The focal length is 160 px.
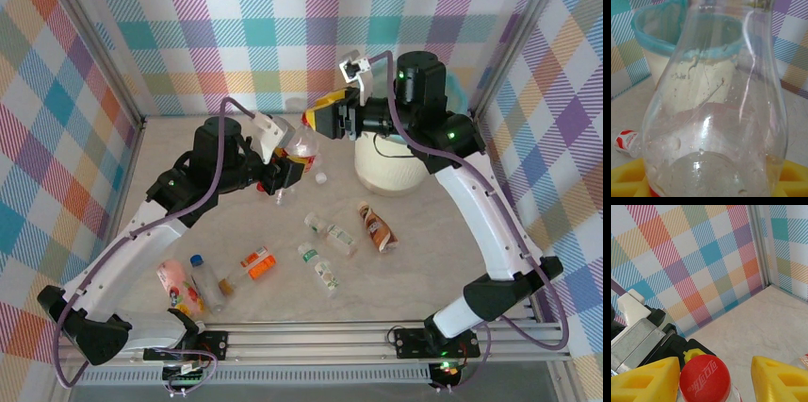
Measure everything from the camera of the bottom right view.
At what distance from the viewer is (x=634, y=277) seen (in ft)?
2.102

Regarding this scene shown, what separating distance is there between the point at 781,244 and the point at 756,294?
0.907 ft

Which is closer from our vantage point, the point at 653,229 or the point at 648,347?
the point at 648,347

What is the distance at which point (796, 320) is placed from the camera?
0.643 metres

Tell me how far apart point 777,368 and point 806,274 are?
2.259 ft

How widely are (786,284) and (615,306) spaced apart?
78.6 cm

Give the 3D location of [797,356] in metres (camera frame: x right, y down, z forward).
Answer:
(0.299, 0.179, 0.534)

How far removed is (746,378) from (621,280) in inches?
23.08

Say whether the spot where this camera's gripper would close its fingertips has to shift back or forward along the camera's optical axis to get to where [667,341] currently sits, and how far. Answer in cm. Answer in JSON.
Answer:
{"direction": "forward", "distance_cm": 9.2}

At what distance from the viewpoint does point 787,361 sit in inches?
21.03

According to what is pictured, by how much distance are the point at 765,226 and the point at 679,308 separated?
54.1 centimetres

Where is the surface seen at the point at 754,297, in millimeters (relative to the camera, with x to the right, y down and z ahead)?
(237, -29, 837)

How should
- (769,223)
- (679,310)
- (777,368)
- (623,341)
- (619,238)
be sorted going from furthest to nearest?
(679,310), (769,223), (619,238), (623,341), (777,368)

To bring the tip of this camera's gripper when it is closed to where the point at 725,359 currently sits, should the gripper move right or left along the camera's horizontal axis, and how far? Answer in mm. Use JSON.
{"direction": "right", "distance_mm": 61}

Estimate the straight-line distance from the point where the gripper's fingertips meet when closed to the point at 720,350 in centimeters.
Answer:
60.0

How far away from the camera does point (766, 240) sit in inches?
29.46

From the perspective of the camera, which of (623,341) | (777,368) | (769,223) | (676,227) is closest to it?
(777,368)

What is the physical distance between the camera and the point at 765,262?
83.1cm

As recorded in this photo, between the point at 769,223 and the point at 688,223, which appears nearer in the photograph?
the point at 688,223

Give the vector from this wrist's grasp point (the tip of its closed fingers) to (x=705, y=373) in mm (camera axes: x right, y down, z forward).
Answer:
(-5, 4, -3)

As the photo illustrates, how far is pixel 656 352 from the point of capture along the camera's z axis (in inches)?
6.91

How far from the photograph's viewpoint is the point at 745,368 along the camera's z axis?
570 mm

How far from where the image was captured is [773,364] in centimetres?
7.8

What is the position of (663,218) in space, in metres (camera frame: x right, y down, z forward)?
(-0.167, -0.310, 0.590)

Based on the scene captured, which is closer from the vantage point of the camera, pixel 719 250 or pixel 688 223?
pixel 688 223

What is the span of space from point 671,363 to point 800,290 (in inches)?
30.47

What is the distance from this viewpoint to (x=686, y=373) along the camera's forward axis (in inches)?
3.60
